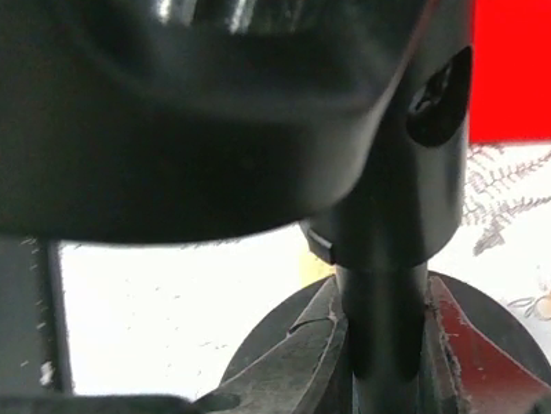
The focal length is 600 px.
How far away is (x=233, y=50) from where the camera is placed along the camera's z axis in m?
0.062

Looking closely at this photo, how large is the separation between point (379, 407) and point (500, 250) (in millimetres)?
137

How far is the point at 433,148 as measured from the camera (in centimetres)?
8.7

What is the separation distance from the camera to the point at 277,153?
63 millimetres

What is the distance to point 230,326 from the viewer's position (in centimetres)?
25.1

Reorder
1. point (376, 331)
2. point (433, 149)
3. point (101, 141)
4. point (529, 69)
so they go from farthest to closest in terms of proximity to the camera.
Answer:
point (529, 69), point (376, 331), point (433, 149), point (101, 141)

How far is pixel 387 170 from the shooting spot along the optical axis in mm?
87

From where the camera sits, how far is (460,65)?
0.085 m

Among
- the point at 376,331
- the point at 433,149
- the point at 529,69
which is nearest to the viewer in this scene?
the point at 433,149

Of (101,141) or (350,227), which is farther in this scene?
(350,227)

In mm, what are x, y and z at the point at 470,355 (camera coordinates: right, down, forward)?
(30, 23, 89)

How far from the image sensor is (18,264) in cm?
29.5

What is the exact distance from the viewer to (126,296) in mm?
272

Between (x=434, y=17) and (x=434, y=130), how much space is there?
17mm

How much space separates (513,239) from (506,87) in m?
0.070

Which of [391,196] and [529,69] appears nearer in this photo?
[391,196]

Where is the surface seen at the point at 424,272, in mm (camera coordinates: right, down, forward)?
(27, 12, 106)

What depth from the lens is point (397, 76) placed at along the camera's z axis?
0.231 feet

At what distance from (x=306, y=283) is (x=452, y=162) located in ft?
0.545

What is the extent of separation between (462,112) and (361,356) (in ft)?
0.171

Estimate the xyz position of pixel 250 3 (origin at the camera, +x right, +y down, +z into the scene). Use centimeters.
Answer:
(-0.2, -2.1, 6.2)

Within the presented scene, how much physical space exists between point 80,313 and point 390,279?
201 millimetres

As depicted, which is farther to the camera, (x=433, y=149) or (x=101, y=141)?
(x=433, y=149)
